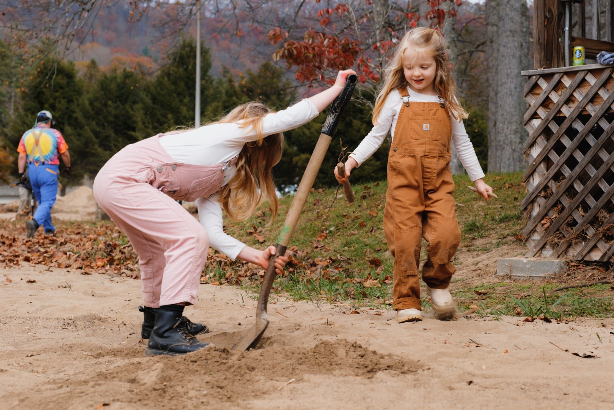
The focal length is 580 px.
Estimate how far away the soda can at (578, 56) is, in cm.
582.4
